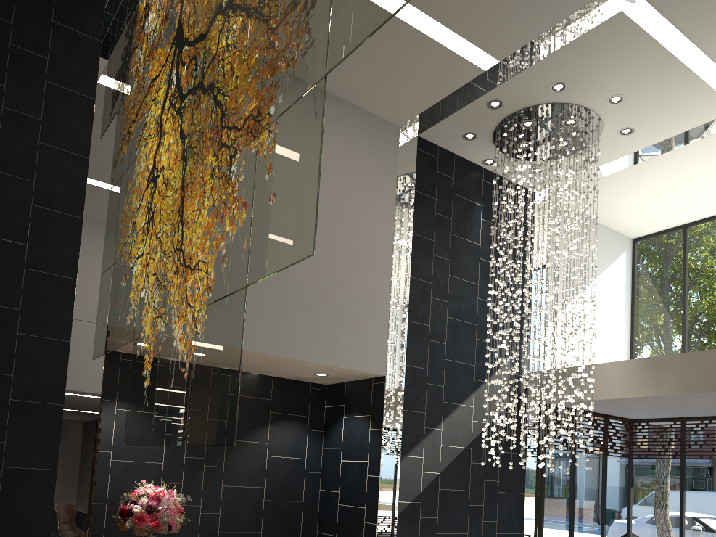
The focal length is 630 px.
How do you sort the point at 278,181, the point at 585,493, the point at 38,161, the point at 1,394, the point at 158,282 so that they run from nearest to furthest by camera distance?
the point at 278,181, the point at 158,282, the point at 1,394, the point at 38,161, the point at 585,493

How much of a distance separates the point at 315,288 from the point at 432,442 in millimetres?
2436

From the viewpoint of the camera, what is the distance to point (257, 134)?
246 cm

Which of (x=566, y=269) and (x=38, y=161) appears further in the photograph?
(x=566, y=269)

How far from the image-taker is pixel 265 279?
22.2ft

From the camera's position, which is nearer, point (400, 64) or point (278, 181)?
point (278, 181)

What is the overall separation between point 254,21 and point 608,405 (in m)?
7.74

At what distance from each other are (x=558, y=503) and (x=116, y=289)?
7.43 metres

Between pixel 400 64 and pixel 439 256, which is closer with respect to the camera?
pixel 400 64

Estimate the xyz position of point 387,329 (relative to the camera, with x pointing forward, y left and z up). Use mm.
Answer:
(7587, -351, -720)

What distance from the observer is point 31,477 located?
16.3ft

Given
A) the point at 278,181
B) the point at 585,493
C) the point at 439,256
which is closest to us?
the point at 278,181

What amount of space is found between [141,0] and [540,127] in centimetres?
510

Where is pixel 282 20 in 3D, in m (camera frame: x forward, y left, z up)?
(2.47, 0.27, 0.85)

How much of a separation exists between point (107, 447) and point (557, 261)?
563 cm

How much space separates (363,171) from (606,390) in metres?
4.24

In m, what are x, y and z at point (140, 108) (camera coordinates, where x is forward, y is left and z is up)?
(4.04, 1.29, 0.92)

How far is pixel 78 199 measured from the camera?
19.1 feet

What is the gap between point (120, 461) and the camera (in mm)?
6600

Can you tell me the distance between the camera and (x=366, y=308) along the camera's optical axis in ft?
24.5

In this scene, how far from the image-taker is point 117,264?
3876 millimetres

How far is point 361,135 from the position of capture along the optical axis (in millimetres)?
8020

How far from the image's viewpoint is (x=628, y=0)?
20.7 ft
